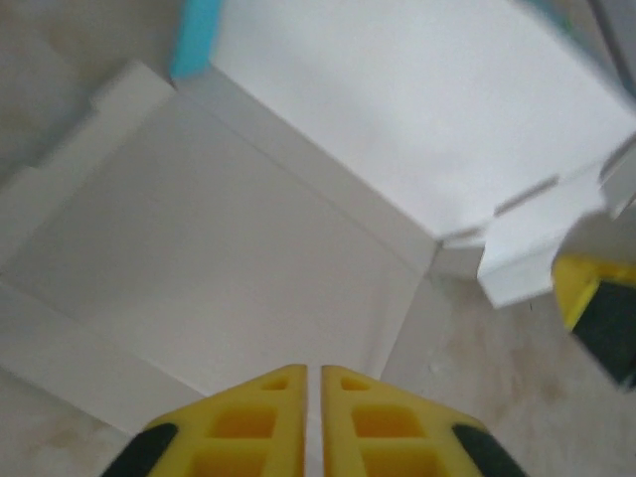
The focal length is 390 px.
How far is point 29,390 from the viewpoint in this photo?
0.530 ft

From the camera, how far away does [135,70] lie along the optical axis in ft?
0.692

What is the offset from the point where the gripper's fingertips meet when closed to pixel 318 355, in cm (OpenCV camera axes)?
(0.3, 3.0, 12.9)

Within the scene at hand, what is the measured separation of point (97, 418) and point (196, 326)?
5.7 centimetres

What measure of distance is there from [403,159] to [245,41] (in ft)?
0.367

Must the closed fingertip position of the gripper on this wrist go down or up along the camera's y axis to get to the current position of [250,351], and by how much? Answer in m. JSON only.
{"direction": "down", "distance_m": 0.023}

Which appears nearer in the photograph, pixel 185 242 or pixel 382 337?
pixel 185 242

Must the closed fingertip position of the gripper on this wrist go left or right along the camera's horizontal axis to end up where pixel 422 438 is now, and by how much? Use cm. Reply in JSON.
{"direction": "right", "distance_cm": 1.6}

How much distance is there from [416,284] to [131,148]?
0.193 metres

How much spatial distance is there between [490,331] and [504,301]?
32mm

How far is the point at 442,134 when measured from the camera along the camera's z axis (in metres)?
0.210

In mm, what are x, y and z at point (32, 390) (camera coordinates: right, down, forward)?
(-117, 62, 162)

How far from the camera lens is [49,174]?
18.2 cm

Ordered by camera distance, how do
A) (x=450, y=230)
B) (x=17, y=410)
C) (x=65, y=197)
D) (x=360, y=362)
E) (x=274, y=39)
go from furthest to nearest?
(x=450, y=230)
(x=360, y=362)
(x=274, y=39)
(x=65, y=197)
(x=17, y=410)

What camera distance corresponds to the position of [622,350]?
0.609ft

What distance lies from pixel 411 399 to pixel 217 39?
21.5 cm

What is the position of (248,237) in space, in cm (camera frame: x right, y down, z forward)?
(-3.5, -0.3, 21.9)

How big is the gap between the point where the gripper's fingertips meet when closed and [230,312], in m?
0.120

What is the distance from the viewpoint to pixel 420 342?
0.841ft

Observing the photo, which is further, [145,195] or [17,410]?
[145,195]

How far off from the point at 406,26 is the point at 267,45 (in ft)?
0.251

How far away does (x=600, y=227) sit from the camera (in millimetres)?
207

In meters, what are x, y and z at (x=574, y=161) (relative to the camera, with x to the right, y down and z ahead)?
(0.130, -0.040, 0.191)

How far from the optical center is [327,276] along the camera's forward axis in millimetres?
236

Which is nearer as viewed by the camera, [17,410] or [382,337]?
[17,410]

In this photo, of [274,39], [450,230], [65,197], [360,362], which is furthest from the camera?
[450,230]

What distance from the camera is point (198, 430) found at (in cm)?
6.2
